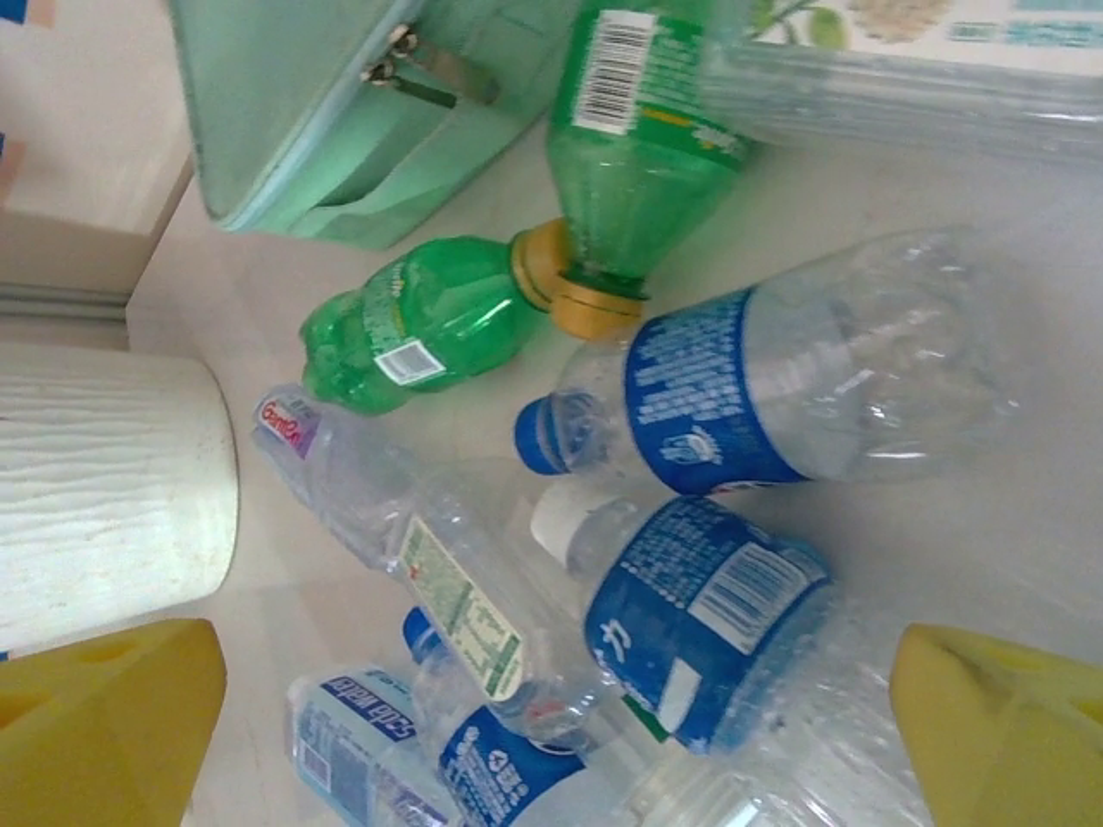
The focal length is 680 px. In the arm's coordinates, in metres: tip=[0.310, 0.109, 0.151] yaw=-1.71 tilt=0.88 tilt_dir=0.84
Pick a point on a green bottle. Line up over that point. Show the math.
Green bottle: pixel (638, 155)
Where the gripper would land: (902, 524)
Gap right in the image ≈ -0.053 m
Gap up in the image ≈ 0.104 m
Image right, in the arm's axes = (cos(yaw), sin(yaw)) = (cos(-1.71), sin(-1.71)) = (-0.139, -0.990)
Image up, in the arm's axes = (-sin(yaw), cos(yaw)) = (0.990, -0.139)
Move = gap right × image right + gap up × image up = -0.053 × (-0.139, -0.990) + 0.104 × (0.990, -0.139) = (0.110, 0.038) m
Target = tip + move = (0.310, 0.109) + (0.110, 0.038) = (0.420, 0.147) m
Distance to move = √(0.110² + 0.038²) = 0.116 m
Lined up before moving (within 0.02 m)? 0.116 ≥ 0.02, so no
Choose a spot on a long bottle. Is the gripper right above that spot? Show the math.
Long bottle: pixel (855, 366)
Where the gripper would land: (902, 524)
Gap right in the image ≈ 0.007 m (measured in the arm's xy plane; from this camera angle, the point appears left of the landing spot)
Gap up in the image ≈ 0.043 m
Image right, in the arm's axes = (cos(yaw), sin(yaw)) = (cos(-1.71), sin(-1.71)) = (-0.139, -0.990)
Image up, in the arm's axes = (-sin(yaw), cos(yaw)) = (0.990, -0.139)
Move = gap right × image right + gap up × image up = 0.007 × (-0.139, -0.990) + 0.043 × (0.990, -0.139) = (0.042, -0.013) m
Target = tip + move = (0.310, 0.109) + (0.042, -0.013) = (0.352, 0.096) m
Distance to move = √(0.042² + (-0.013)²) = 0.044 m
Lined up (within 0.02 m)? 0.044 ≥ 0.02, so no
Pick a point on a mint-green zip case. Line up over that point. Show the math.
Mint-green zip case: pixel (342, 116)
Where the gripper would land: (902, 524)
Gap right in the image ≈ -0.171 m
Gap up in the image ≈ 0.142 m
Image right, in the arm's axes = (cos(yaw), sin(yaw)) = (cos(-1.71), sin(-1.71)) = (-0.139, -0.990)
Image up, in the arm's axes = (-sin(yaw), cos(yaw)) = (0.990, -0.139)
Move = gap right × image right + gap up × image up = -0.171 × (-0.139, -0.990) + 0.142 × (0.990, -0.139) = (0.164, 0.150) m
Target = tip + move = (0.310, 0.109) + (0.164, 0.150) = (0.474, 0.259) m
Distance to move = √(0.164² + 0.150²) = 0.222 m
Lined up before moving (within 0.02 m)? 0.222 ≥ 0.02, so no
